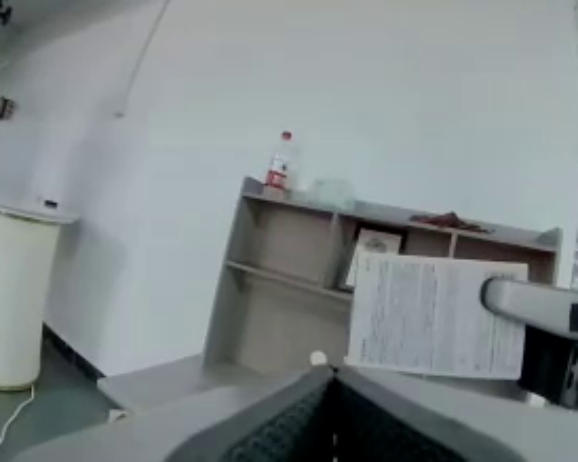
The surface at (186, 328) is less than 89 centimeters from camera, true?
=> No.
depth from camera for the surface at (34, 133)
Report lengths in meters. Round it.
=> 2.01
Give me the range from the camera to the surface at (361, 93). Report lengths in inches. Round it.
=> 39
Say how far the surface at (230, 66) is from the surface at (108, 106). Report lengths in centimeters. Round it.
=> 84
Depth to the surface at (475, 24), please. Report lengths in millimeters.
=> 851
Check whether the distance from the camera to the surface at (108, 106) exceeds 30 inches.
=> Yes.
